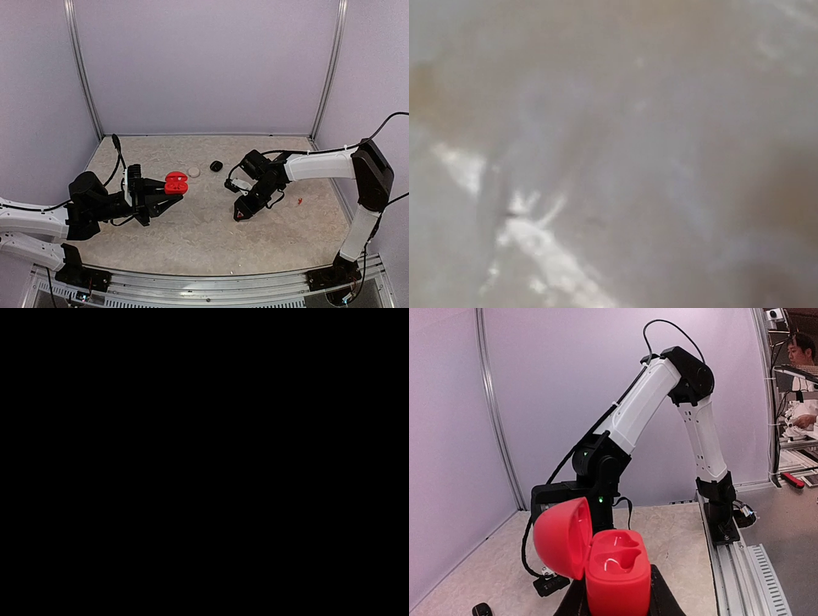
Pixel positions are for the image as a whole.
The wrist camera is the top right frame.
Prompt: The pale marbled tabletop near column 506, row 157 is how far from the camera? Roughly is fine.
Response: approx. 125mm

Prompt: Estimate, in the real 3D scene, the distance from the surface at column 613, row 101 to the pale marbled tabletop near column 506, row 157. Roughly is fine.
Response: approx. 26mm

Prompt: Depth reading at the surface at column 571, row 55? Roughly is fine.
Response: approx. 119mm

Prompt: Work out how far the surface at column 574, row 71 is from the camera's viewpoint. Roughly is fine.
Response: approx. 119mm

